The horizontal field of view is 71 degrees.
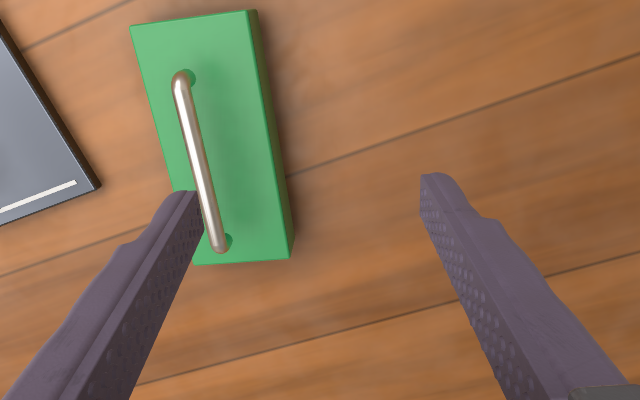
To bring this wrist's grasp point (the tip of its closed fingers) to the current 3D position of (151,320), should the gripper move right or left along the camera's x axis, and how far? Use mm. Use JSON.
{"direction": "left", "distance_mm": 39}

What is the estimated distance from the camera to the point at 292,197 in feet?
1.065

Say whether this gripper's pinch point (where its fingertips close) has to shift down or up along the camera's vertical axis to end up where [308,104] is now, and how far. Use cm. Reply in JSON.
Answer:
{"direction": "up", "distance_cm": 6.3}

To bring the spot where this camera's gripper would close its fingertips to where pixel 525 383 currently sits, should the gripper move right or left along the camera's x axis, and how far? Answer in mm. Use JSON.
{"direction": "right", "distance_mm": 41}

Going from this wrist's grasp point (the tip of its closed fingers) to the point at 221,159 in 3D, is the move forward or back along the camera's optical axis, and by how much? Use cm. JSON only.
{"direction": "forward", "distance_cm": 11.6}

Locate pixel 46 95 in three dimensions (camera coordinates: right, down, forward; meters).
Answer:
(-0.183, -0.070, 0.303)

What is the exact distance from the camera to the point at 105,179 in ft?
1.077

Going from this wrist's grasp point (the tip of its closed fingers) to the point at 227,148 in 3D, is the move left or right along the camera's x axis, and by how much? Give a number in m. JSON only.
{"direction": "left", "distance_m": 0.054}

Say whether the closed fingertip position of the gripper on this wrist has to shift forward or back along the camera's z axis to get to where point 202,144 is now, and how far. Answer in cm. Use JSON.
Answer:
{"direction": "forward", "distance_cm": 7.8}

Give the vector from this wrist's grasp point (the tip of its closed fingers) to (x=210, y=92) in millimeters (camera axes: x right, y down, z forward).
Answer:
(-61, -64, 99)

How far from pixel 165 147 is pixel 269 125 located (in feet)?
0.220

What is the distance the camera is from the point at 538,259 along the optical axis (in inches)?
13.07

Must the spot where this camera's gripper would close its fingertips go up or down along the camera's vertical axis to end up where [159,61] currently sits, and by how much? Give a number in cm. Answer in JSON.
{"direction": "up", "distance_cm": 8.1}

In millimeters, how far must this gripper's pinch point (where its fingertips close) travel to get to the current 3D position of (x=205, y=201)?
106

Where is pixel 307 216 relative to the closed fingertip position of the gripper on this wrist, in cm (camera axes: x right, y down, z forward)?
(-0.5, 1.1, 16.2)

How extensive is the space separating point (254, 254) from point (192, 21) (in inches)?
5.96

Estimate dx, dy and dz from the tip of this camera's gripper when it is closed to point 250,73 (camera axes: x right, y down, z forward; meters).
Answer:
(-0.036, -0.074, 0.093)

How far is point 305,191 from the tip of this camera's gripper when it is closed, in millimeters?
154

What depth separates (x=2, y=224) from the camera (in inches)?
13.31

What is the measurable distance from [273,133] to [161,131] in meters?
0.069
